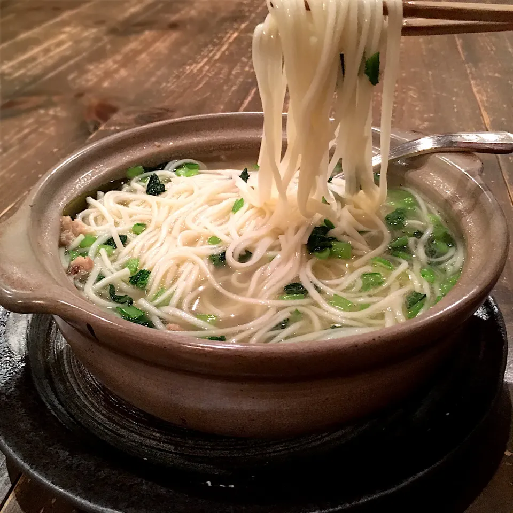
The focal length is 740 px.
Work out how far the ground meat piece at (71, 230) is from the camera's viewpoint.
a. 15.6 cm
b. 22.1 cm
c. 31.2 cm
c. 31.2 cm

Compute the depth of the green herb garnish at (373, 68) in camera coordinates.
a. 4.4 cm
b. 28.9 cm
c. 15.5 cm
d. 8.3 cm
b. 28.9 cm

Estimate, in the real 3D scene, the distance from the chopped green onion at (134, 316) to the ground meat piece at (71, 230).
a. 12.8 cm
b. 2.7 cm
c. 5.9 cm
c. 5.9 cm

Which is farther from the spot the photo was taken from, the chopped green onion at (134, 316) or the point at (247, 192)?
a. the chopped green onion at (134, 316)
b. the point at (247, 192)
b. the point at (247, 192)

